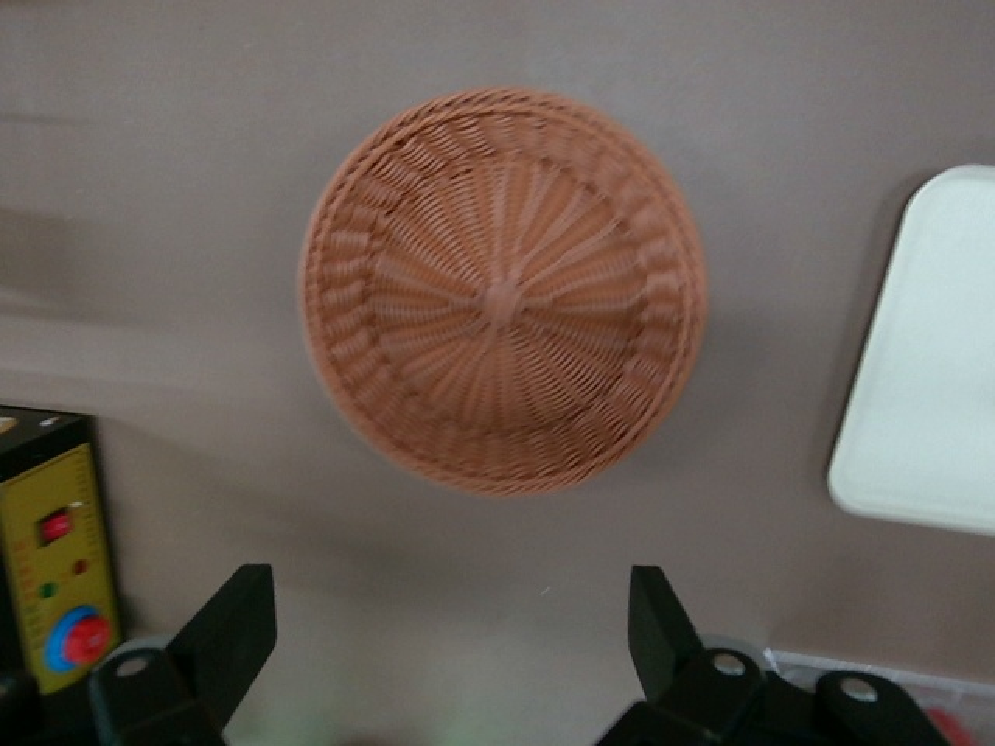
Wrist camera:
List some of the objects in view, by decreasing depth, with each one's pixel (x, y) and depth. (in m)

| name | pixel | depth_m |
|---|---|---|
| yellow black control box | [59, 611] | 0.551 |
| round brown wicker basket | [504, 289] | 0.475 |
| white plastic tray | [916, 443] | 0.472 |

